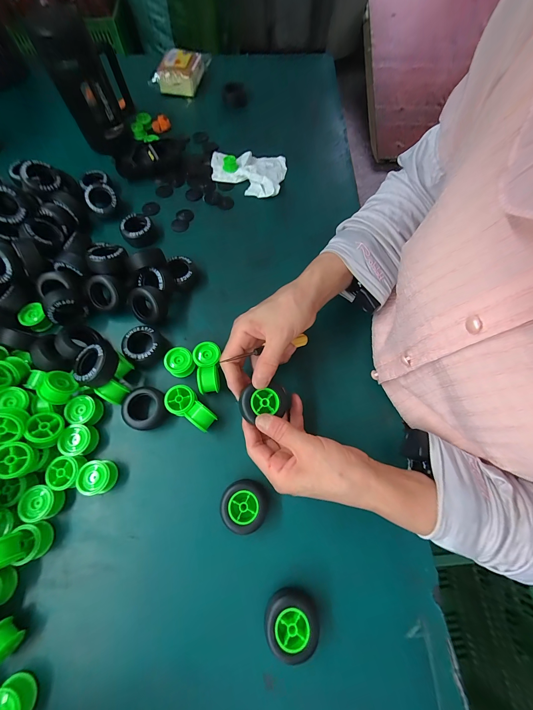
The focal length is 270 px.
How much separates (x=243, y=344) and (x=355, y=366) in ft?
0.533

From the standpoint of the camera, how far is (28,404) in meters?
0.301

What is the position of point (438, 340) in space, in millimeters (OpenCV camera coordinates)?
(138, -12, 218)

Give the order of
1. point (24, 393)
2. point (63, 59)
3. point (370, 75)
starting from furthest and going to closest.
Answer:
point (370, 75) > point (63, 59) > point (24, 393)

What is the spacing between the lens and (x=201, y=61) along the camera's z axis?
52.5 cm

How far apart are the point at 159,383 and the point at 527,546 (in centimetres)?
39.3

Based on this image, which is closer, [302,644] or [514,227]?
[514,227]

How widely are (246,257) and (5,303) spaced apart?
0.320 m

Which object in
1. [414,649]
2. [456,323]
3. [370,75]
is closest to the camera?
[456,323]

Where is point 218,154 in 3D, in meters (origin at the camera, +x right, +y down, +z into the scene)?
(-0.083, -0.346, 0.470)

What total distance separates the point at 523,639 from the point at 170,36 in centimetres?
204.5

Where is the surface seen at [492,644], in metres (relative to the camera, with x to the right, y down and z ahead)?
(0.564, 0.721, 0.680)

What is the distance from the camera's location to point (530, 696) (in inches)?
23.59

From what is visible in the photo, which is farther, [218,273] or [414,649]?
[218,273]

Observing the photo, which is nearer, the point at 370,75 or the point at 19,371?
the point at 19,371

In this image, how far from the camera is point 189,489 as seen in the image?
12.18 inches

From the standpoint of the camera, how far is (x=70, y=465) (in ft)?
0.956

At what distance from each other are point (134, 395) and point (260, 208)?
353mm

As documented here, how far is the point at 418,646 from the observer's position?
10.08 inches

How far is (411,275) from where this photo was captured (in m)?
0.235

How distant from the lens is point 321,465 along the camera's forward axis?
23.8cm

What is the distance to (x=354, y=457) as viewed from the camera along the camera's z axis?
0.245 m

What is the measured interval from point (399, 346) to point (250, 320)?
0.156 m
